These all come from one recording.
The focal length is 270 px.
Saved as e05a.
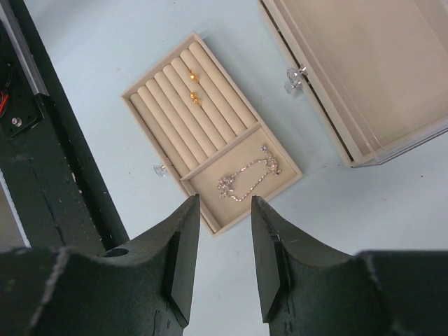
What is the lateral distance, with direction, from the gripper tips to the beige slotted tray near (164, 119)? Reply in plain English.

The lateral offset of the beige slotted tray near (164, 119) from the gripper fingertips is 3.2 in to the left.

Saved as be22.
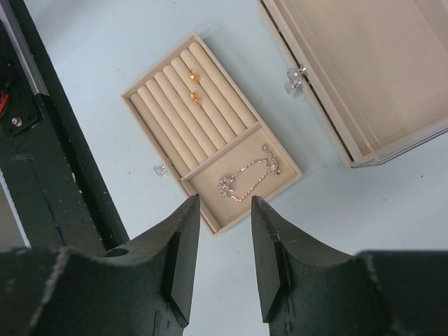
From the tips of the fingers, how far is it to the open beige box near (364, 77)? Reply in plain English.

The distance separating the open beige box near (364, 77) from the fingertips is 9.1 in.

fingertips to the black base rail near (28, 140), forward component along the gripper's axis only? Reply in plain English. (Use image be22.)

The gripper's remaining advance to be level with the black base rail near (28, 140) is 8.9 in.

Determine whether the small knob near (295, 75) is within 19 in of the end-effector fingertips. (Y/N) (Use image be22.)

Y

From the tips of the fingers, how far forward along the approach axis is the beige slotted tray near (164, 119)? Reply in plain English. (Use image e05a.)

Ignoring sideways offset, the beige slotted tray near (164, 119) is ahead of the fingertips along the gripper's axis by 8.0 in.

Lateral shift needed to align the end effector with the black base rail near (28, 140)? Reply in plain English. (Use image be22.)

To line the gripper up with the black base rail near (28, 140), it needs to move 12.4 in to the left.

